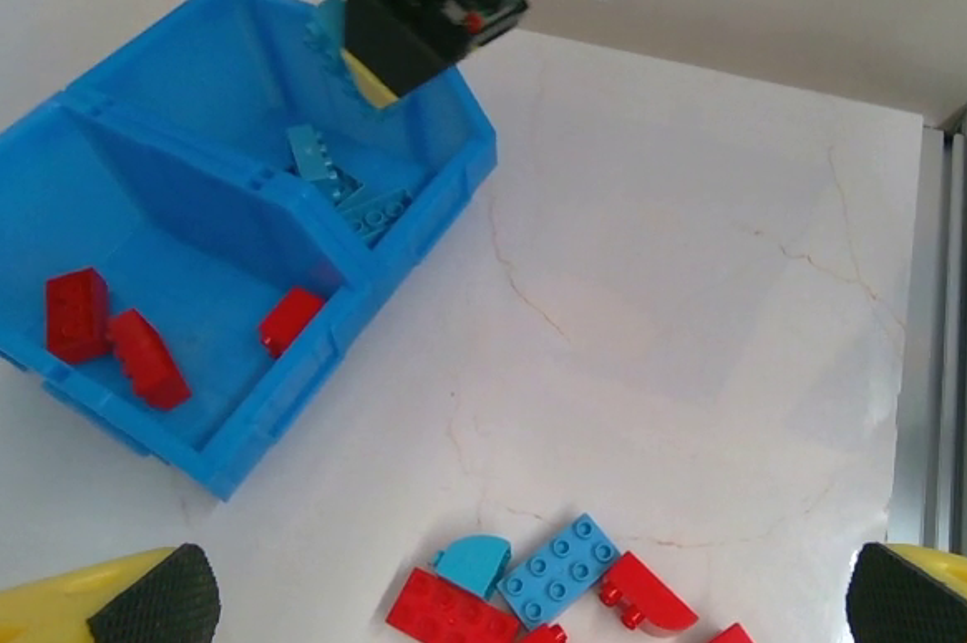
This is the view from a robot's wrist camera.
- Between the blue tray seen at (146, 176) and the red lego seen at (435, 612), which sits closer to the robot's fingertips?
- the red lego
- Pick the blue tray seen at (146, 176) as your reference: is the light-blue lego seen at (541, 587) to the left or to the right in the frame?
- right
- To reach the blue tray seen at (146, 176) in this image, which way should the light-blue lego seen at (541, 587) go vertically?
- up
